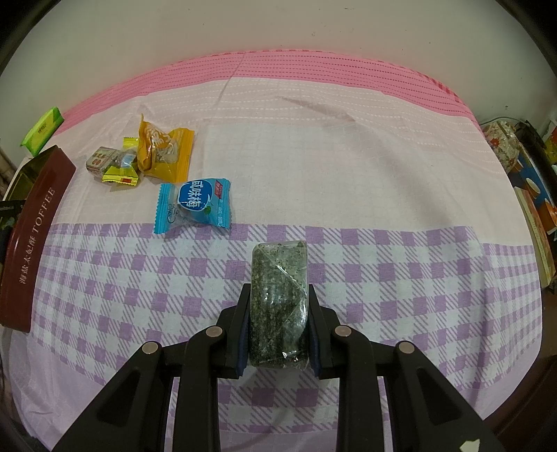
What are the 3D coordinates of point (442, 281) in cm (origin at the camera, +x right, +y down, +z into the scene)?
(14.3, 4.0, 14.1)

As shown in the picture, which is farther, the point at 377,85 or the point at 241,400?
the point at 377,85

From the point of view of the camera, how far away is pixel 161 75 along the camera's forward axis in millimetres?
298

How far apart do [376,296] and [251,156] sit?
0.552 ft

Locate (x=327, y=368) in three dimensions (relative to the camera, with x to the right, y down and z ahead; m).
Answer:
(0.018, 0.049, 0.065)

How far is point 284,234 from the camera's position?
163 millimetres

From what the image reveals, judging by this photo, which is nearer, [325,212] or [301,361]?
[301,361]

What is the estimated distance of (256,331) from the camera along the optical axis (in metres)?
0.092

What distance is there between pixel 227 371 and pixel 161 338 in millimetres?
96

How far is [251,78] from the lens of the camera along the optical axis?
277mm

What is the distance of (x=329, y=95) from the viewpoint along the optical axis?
0.857ft

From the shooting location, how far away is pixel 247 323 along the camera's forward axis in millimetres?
93

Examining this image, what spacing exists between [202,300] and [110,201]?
16.3cm

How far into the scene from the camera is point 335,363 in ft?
0.218

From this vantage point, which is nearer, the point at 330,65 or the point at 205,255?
the point at 205,255

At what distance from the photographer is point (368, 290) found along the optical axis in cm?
14.3

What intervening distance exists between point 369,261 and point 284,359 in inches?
3.99
